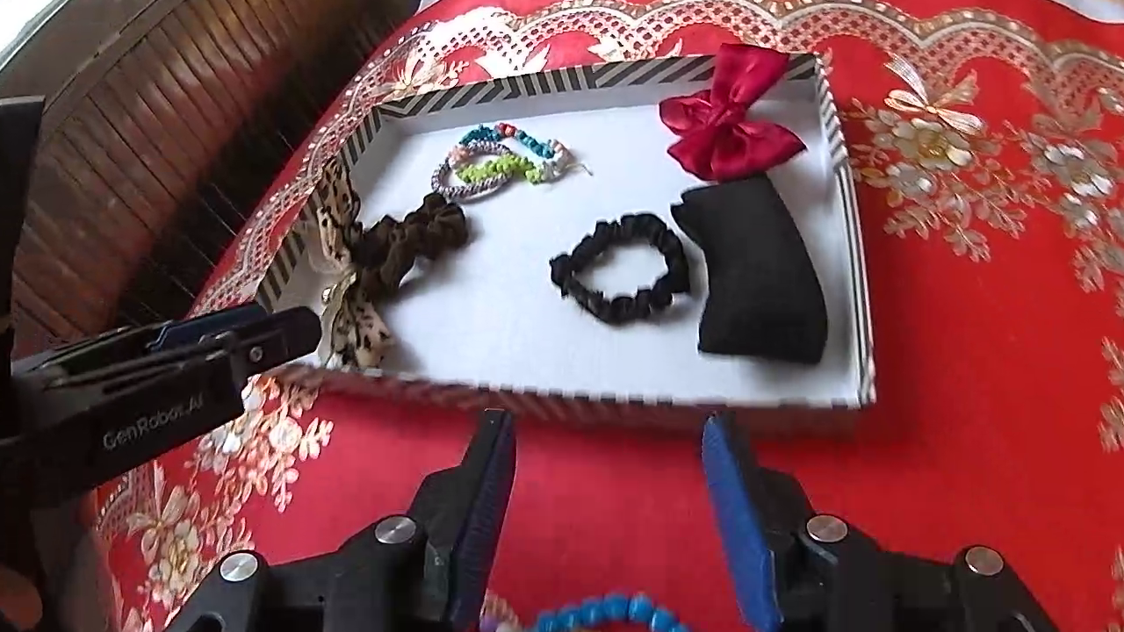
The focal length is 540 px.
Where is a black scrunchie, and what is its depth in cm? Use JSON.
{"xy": [637, 226], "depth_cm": 27.4}
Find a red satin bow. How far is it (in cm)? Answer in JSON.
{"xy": [719, 147], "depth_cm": 26.7}
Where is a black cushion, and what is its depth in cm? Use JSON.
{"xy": [763, 305], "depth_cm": 20.2}
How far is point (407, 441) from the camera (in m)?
0.246
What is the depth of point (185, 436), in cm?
10.6
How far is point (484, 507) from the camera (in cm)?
8.8
